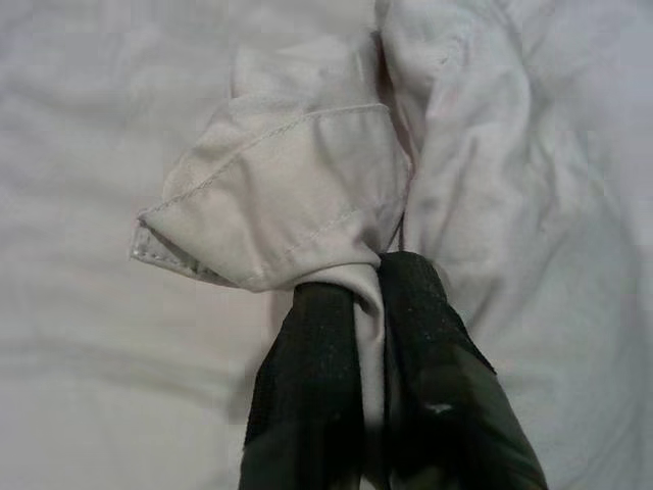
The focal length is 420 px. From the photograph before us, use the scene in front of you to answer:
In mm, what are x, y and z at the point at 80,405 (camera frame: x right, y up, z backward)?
(-110, -71, -181)

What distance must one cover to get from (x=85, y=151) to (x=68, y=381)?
0.127 metres

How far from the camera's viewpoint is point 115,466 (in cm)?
17.1

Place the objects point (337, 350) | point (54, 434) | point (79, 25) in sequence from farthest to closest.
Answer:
point (79, 25) > point (54, 434) > point (337, 350)

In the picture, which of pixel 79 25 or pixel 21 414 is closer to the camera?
pixel 21 414

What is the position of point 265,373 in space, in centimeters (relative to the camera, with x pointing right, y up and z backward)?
(-1.0, -1.9, -6.2)

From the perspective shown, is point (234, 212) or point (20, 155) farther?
point (20, 155)

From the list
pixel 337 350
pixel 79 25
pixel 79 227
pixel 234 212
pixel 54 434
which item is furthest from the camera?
pixel 79 25

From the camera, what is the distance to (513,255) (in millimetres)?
95

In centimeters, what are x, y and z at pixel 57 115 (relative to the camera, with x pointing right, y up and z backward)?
(-16.4, 7.8, -24.6)

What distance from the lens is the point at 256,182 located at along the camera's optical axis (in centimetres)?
8.9

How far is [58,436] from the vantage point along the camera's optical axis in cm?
17.6

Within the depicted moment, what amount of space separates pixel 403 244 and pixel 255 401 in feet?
0.193

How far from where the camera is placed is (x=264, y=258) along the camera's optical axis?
8.5cm

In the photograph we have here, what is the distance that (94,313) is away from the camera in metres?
0.195

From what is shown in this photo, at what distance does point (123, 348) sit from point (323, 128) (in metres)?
0.151

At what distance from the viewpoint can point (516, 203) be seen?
100 mm

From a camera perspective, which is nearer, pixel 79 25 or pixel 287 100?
pixel 287 100

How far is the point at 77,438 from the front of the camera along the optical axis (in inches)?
6.93

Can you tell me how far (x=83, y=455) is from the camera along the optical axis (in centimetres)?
17.3

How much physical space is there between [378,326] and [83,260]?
189mm

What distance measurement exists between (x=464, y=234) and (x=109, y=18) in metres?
0.292
